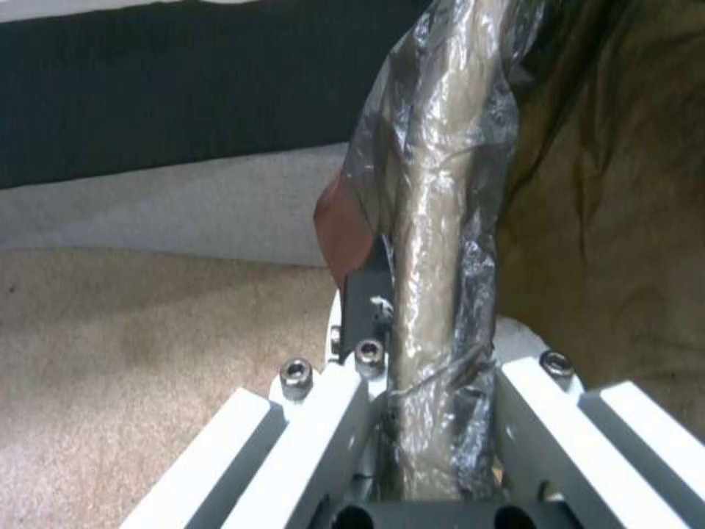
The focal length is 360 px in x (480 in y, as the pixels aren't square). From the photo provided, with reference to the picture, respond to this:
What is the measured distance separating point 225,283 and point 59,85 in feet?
0.937

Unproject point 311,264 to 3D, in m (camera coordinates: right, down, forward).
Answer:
(-0.060, -0.003, 0.541)

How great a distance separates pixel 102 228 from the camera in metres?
0.505

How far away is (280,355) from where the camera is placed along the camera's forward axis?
497 mm

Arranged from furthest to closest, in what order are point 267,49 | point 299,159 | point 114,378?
point 114,378 → point 299,159 → point 267,49

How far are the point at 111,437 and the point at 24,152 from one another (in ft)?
0.895

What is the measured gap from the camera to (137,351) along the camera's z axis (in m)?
0.495

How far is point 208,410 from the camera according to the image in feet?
1.528

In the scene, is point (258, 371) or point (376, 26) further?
point (258, 371)

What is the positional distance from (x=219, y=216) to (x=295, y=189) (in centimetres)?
11.6

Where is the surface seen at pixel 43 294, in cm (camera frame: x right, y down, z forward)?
(-45.3, 2.9, 52.0)

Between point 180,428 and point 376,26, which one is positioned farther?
point 180,428

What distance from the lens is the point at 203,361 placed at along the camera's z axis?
0.492 meters

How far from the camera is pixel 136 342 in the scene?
1.637 ft

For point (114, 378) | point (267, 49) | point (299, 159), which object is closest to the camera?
point (267, 49)

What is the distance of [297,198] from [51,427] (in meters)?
0.383

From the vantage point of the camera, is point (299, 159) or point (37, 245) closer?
point (299, 159)

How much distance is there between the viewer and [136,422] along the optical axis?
45.8 cm

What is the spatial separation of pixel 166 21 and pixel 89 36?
0.056m

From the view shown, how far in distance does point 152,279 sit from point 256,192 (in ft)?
0.730

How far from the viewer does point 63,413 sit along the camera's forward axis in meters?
0.458

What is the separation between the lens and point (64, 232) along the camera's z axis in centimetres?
51.1

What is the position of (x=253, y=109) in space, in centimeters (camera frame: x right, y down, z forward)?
(-9.4, -11.4, 34.2)
